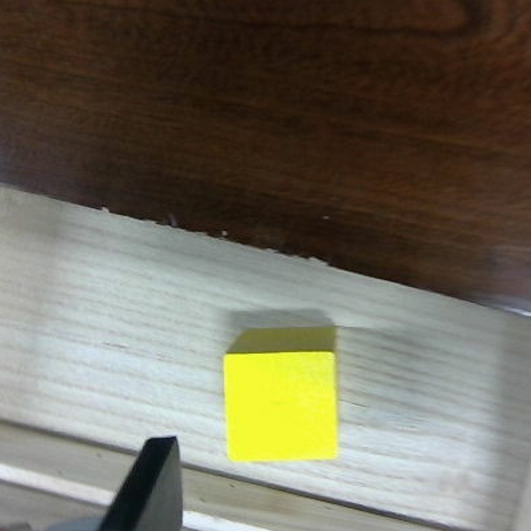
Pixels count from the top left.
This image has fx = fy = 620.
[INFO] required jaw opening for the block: 5 cm
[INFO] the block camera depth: 27 cm
